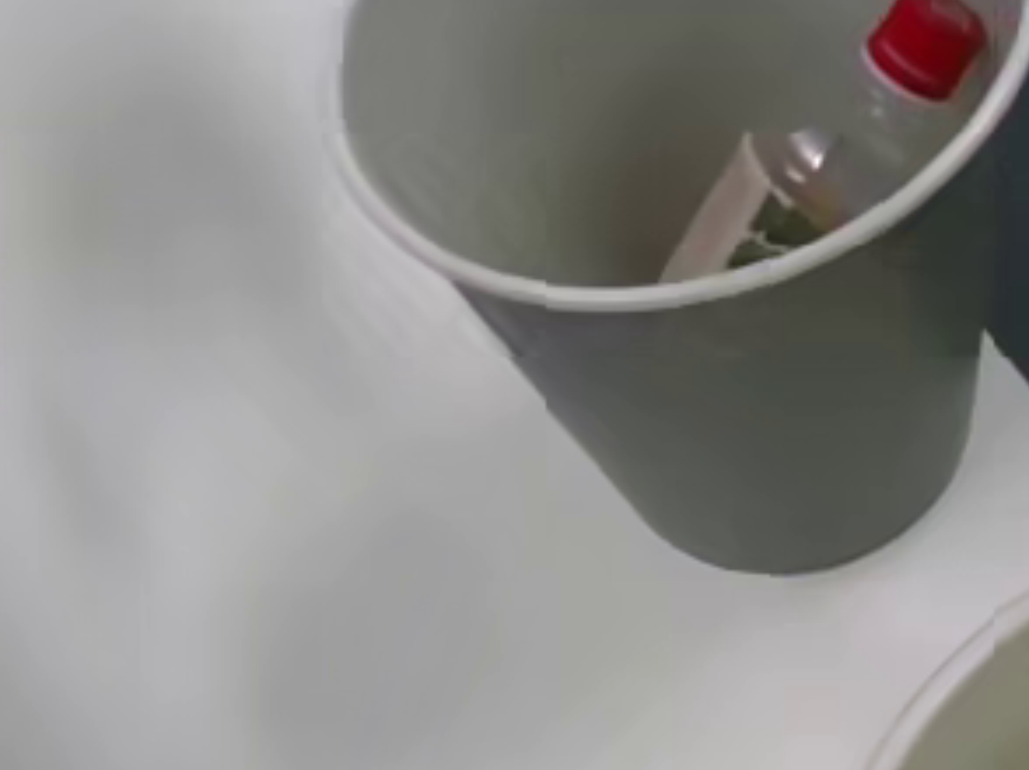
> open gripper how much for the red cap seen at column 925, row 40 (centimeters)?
Just about 3.0 centimeters.
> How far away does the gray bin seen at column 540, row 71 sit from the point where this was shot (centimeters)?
Around 49.4 centimeters.
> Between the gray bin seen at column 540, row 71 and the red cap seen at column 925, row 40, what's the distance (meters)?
About 0.147 meters, straight-line.
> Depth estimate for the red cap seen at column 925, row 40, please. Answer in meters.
Somewhere near 0.421 meters.
